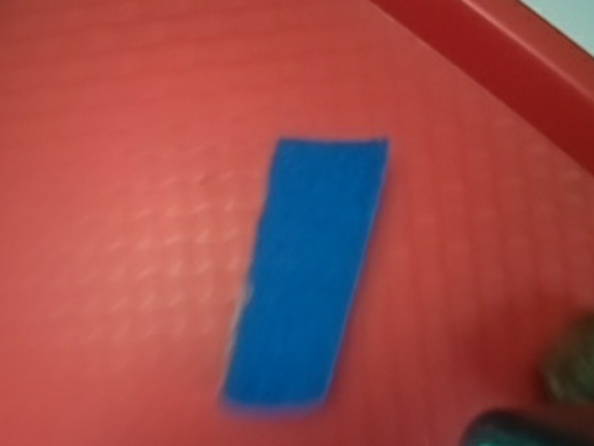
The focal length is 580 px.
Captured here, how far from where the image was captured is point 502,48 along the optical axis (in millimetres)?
163

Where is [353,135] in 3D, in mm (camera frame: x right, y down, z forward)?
(16, -25, 168)

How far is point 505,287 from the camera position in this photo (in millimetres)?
162

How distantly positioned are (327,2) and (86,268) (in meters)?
0.103

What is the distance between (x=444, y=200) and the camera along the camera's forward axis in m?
0.165

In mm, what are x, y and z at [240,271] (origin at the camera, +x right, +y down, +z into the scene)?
(-16, 13, 161)

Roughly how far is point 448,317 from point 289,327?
44mm

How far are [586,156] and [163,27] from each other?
0.411 feet

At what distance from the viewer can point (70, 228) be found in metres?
0.162

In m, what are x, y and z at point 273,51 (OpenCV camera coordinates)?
(-0.007, -0.049, 0.171)

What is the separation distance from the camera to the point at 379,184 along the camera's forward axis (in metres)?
0.164

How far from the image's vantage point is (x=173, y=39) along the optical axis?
0.562 feet

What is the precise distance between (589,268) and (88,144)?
14.6 cm

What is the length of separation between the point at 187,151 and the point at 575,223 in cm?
11.0

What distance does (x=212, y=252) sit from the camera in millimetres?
162

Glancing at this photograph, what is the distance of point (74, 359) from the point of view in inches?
6.15

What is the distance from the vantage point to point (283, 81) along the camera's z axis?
17.0 cm

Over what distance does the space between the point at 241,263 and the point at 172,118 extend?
47 mm
